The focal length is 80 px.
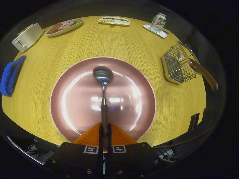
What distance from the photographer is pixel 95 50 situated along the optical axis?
0.184 meters

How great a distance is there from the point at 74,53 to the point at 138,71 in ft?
0.565

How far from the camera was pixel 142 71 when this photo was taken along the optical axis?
19.2 centimetres

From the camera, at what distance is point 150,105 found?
0.148m

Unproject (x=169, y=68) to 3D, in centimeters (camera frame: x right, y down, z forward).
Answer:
(13.7, -6.3, 17.8)

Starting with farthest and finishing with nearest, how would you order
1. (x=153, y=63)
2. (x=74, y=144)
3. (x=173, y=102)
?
(x=153, y=63) > (x=173, y=102) > (x=74, y=144)

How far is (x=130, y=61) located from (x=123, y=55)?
2.6cm

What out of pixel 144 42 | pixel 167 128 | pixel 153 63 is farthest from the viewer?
pixel 144 42

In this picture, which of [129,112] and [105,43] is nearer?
[129,112]

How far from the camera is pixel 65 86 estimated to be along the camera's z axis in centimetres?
13.2

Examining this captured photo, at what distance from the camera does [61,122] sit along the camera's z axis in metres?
0.107

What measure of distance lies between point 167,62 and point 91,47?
0.718 ft

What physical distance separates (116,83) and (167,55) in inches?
7.44

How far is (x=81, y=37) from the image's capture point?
0.193 m

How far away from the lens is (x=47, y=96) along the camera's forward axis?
127 millimetres

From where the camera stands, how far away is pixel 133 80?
0.165m

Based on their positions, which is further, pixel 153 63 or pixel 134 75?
pixel 153 63

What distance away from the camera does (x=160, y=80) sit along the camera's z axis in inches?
7.69

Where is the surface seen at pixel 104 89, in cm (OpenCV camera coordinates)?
(-2.8, 0.0, 14.6)

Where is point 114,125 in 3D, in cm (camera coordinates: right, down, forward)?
(-0.7, 7.2, 12.7)

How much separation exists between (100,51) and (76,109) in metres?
0.173

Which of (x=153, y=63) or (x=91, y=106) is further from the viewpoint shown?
(x=153, y=63)

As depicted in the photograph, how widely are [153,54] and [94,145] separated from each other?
0.951ft
